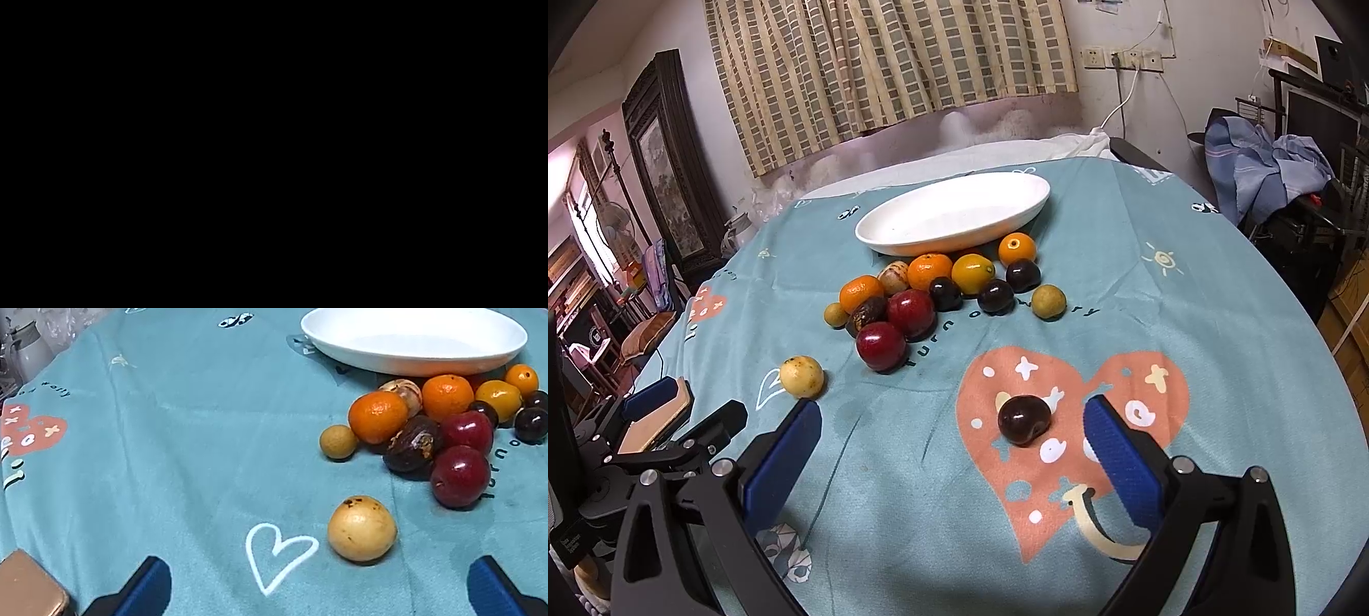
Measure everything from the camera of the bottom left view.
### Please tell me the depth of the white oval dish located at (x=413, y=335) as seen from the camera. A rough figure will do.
43 cm

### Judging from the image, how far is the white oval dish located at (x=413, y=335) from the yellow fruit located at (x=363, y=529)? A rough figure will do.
33 cm

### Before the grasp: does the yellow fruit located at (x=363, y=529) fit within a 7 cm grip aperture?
yes

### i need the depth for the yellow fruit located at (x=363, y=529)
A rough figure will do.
18 cm

